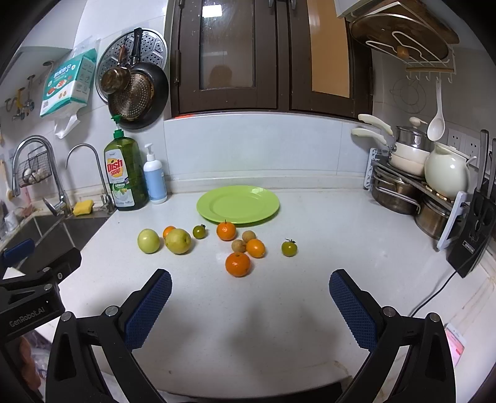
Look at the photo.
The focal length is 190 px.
Which would use up less space in a suitcase: the green dish soap bottle located at <123, 157> or the smooth orange located at <226, 230>?
[A] the green dish soap bottle [B] the smooth orange
[B]
If a cover slid in from the right edge of the image, would the small orange located at <238, 262> be hidden after or before the green dish soap bottle located at <123, 157>?
[A] before [B] after
[A]
Packing a shelf left to right in the order shown in the photo, does the smooth orange located at <226, 230> go in before or after the green dish soap bottle located at <123, 157>?
[A] before [B] after
[B]
With only the camera's flash lighting them and equally reflective surfaces, which should I tell someone will look brighter, the small orange located at <238, 262> or the green dish soap bottle located at <123, 157>?
[A] the green dish soap bottle [B] the small orange
[B]
Standing equally far from each, which of the smooth orange located at <226, 230> or the green dish soap bottle located at <123, 157> would call for the shorter focal length to fill the shot?
[A] the green dish soap bottle [B] the smooth orange
[A]
Raising the minimum range of a depth filter until one of the small orange located at <238, 262> or the green dish soap bottle located at <123, 157> is dropped, which goes first?
[A] the green dish soap bottle [B] the small orange
[B]
